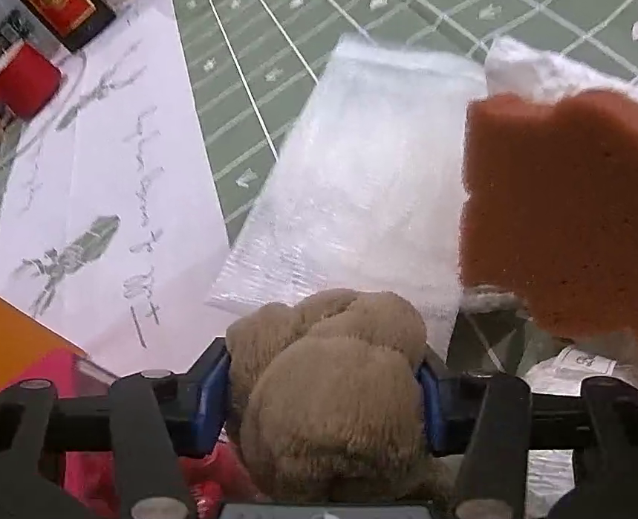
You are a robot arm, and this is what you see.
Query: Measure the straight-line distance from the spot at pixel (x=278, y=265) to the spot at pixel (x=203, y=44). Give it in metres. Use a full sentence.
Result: As the crow flies, the spot at pixel (x=278, y=265) to the spot at pixel (x=203, y=44) is 0.389 m.
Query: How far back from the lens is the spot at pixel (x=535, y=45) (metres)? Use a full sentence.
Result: The distance from the camera to the spot at pixel (x=535, y=45) is 0.289 m.
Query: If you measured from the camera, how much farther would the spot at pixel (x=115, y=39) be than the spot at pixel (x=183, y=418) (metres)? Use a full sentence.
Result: With the spot at pixel (x=183, y=418) set to zero depth, the spot at pixel (x=115, y=39) sits at 0.594 m.
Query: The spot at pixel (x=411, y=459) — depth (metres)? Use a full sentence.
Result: The spot at pixel (x=411, y=459) lies at roughly 0.118 m from the camera.
